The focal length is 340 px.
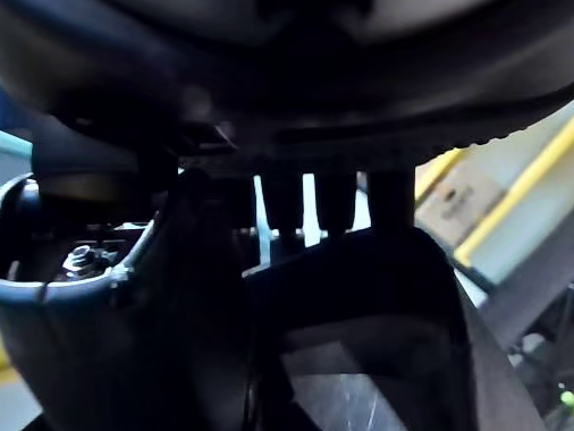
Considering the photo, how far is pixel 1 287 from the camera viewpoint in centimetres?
5.2

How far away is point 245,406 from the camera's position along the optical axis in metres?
0.074

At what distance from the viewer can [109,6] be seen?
51mm

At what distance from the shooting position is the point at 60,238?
6.5 centimetres

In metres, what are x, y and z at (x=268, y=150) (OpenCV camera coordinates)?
(-0.004, -0.013, 0.070)

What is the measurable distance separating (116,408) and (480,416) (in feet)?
0.227

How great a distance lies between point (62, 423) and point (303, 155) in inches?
2.66

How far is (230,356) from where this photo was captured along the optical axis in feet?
0.233

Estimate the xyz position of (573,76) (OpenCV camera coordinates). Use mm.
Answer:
(51, -25, 63)

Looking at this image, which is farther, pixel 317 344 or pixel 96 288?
pixel 317 344

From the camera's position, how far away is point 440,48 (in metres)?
0.055

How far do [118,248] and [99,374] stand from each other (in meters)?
0.021

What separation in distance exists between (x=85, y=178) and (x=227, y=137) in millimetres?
28

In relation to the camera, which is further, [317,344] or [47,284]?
[317,344]

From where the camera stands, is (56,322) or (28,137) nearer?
(56,322)

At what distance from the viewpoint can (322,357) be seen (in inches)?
3.34

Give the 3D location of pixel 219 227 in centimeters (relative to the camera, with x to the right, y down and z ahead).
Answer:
(-1.4, 0.3, 7.1)

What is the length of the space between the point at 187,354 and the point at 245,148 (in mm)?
41

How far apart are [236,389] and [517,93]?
0.078 metres

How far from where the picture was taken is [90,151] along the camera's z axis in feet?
0.211

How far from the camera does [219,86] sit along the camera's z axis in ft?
0.193
